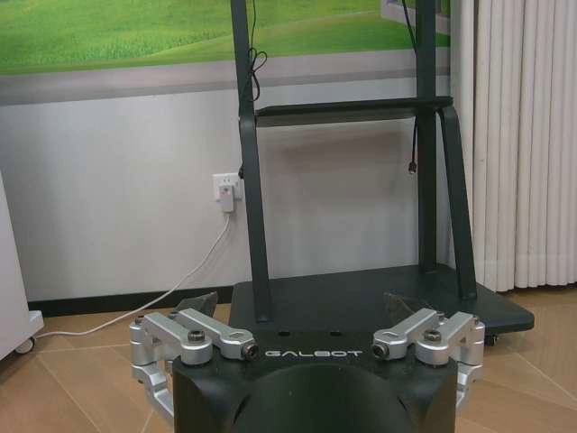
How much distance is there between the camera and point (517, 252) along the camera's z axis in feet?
3.49

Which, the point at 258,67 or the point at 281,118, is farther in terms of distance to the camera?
the point at 258,67

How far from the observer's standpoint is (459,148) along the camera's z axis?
900 millimetres

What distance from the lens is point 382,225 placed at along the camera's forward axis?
1.19 m

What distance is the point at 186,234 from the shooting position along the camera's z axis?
3.809 feet

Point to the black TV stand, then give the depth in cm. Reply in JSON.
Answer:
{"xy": [361, 289], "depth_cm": 101.9}

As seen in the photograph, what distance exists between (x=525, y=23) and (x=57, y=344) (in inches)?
62.30

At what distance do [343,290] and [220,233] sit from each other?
44.0 cm

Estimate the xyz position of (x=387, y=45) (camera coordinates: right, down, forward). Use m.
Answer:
(0.322, -0.543, 1.093)

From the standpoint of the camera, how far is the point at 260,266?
0.85 m

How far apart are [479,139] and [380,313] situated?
1.905 ft

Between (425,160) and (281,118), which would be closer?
(281,118)

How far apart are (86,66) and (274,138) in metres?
0.61

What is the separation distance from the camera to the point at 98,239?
1.15 metres

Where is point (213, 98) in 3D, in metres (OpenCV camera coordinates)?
(-0.220, -0.376, 1.094)

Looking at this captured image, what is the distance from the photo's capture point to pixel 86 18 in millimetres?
1038

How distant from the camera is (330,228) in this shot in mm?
1180
